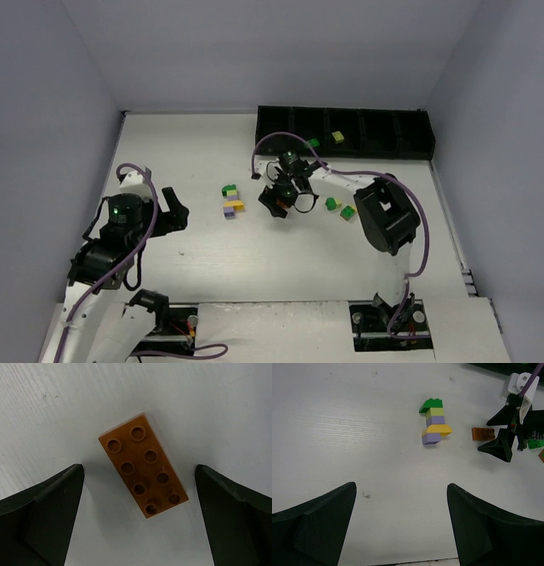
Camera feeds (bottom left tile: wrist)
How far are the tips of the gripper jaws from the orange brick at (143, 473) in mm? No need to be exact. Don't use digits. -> ten millimetres
